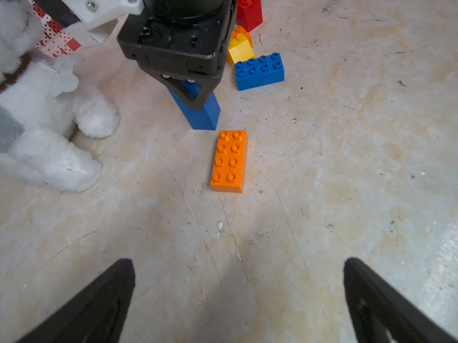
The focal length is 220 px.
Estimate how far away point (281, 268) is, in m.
0.197
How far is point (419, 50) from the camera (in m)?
0.278
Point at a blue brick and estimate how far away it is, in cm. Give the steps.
Position in the image: (262, 71)
Edge pixels: (236, 76), (282, 66)
Apparent size = sqrt((282 - 236)^2 + (76 - 66)^2) = 47 px
Physical size: about 6.1 cm
Distance from the camera = focal length * physical size / apparent size = 220 * 6.1 / 47 = 28.6 cm
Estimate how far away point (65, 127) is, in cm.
26.9
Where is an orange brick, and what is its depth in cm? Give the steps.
Position in the image: (231, 151)
Edge pixels: (226, 191), (232, 130)
Apparent size = sqrt((232 - 226)^2 + (191 - 130)^2) = 61 px
Physical size: about 6.5 cm
Distance from the camera = focal length * physical size / apparent size = 220 * 6.5 / 61 = 23.4 cm
